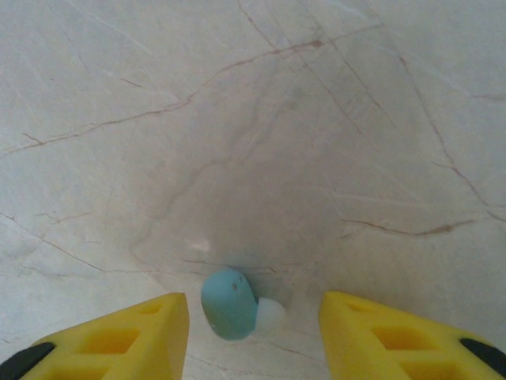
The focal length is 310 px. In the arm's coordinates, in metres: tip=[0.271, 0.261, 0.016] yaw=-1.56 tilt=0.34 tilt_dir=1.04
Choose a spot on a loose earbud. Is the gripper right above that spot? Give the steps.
Loose earbud: pixel (271, 315)
Where the gripper would land: (254, 308)
Gap right in the image ≈ 0.005 m
Gap up in the image ≈ -0.003 m
Image right, in the arm's axes = (cos(yaw), sin(yaw)) = (cos(-1.56), sin(-1.56)) = (0.011, -1.000)
Image up, in the arm's axes = (-sin(yaw), cos(yaw)) = (1.000, 0.011)
Move = gap right × image right + gap up × image up = 0.005 × (0.011, -1.000) + (-0.003) × (1.000, 0.011) = (-0.003, -0.005) m
Goal = tip + move = (0.271, 0.261) + (-0.003, -0.005) = (0.268, 0.256) m
Length of the move = √((-0.003)² + (-0.005)²) = 0.006 m
Lined up (within 0.02 m)? 0.006 < 0.02, so yes
